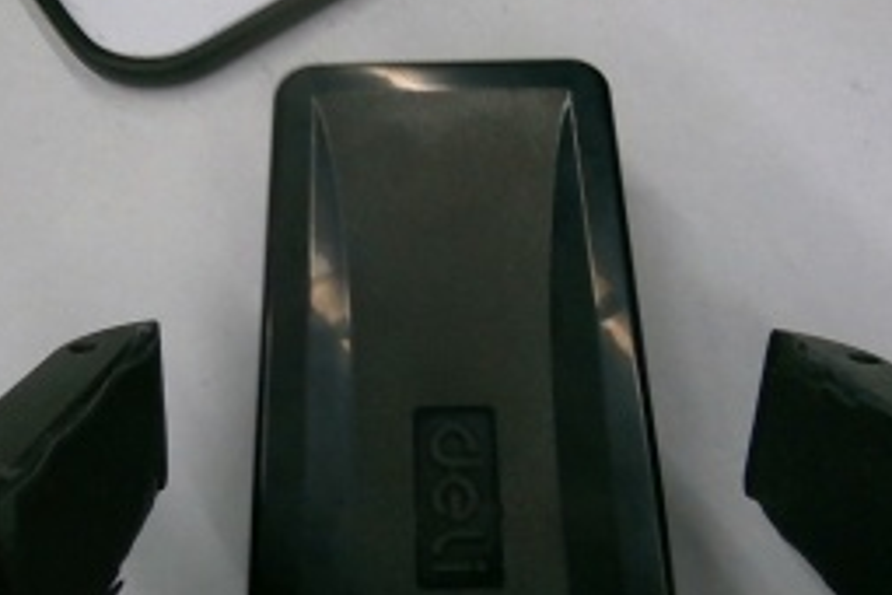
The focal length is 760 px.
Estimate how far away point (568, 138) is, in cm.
10.3
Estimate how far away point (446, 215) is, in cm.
10.0
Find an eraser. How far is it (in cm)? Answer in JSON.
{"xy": [452, 414], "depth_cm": 9.1}
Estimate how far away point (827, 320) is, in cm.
12.2
